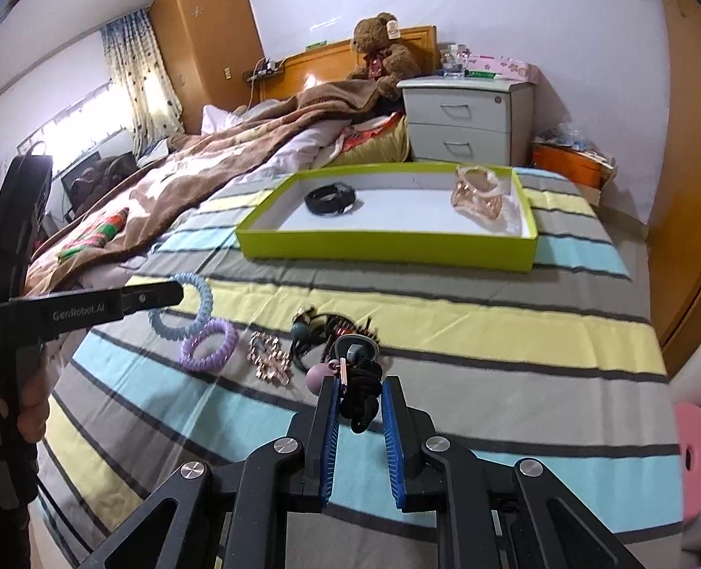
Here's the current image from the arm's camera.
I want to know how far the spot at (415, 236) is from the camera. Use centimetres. Approximately 22.8 centimetres.
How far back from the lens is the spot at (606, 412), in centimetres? I'd estimate 11.9 centimetres.
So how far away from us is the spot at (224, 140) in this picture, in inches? The camera is 51.1 inches from the spot at (224, 140).
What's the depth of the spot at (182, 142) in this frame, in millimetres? That's 1728 millimetres.
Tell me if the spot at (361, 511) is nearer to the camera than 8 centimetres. No
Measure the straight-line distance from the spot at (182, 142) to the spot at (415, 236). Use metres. 2.160 metres or so.
